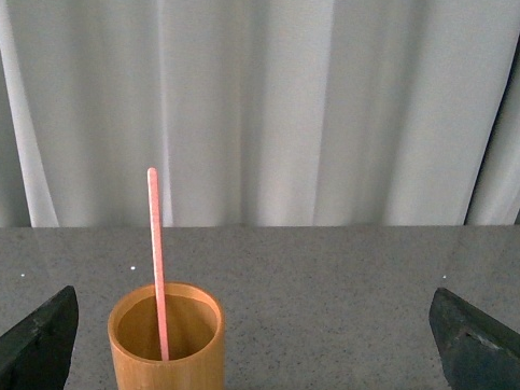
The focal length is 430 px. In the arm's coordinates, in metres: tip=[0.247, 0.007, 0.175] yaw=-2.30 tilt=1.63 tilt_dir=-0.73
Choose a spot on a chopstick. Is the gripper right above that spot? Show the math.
Chopstick: pixel (157, 263)
Going straight down, the gripper lands: below the image
Offset right in the image ≈ -0.052 m
Offset up in the image ≈ 0.191 m
Image right, in the arm's axes = (cos(yaw), sin(yaw)) = (cos(-2.30), sin(-2.30)) = (-0.666, -0.746)
Image up, in the arm's axes = (-sin(yaw), cos(yaw)) = (0.746, -0.666)
Move = offset right * image right + offset up * image up = -0.052 * (-0.666, -0.746) + 0.191 * (0.746, -0.666) = (0.177, -0.088) m
New position = tip + move = (0.247, 0.007) + (0.177, -0.088) = (0.424, -0.081) m
Distance to move = sqrt(0.177^2 + (-0.088)^2) = 0.198 m
Lined up (within 0.02 m)? 0.198 >= 0.02, so no
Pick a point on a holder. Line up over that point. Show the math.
Holder: pixel (168, 371)
Going straight down, the gripper lands: below the image
Offset right in the image ≈ -0.039 m
Offset up in the image ≈ 0.114 m
Image right, in the arm's axes = (cos(yaw), sin(yaw)) = (cos(-2.30), sin(-2.30)) = (-0.666, -0.746)
Image up, in the arm's axes = (-sin(yaw), cos(yaw)) = (0.746, -0.666)
Move = offset right * image right + offset up * image up = -0.039 * (-0.666, -0.746) + 0.114 * (0.746, -0.666) = (0.111, -0.047) m
New position = tip + move = (0.247, 0.007) + (0.111, -0.047) = (0.358, -0.040) m
Distance to move = sqrt(0.111^2 + (-0.047)^2) = 0.121 m
Lined up before moving (within 0.02 m)? 0.121 >= 0.02, so no
